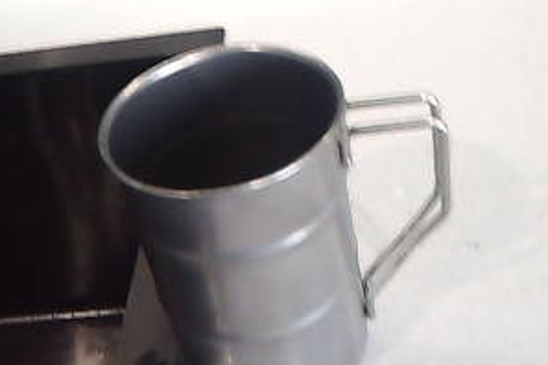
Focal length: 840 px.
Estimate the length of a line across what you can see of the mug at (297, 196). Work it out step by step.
Actual size: about 11.5 cm
Opposite edges: (235, 47), (363, 353)
Size in pixels = sqrt((363 - 235)^2 + (353 - 47)^2) = 332 px
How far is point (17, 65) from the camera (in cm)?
49.7
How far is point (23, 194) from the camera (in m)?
0.54
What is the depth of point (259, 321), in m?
0.26
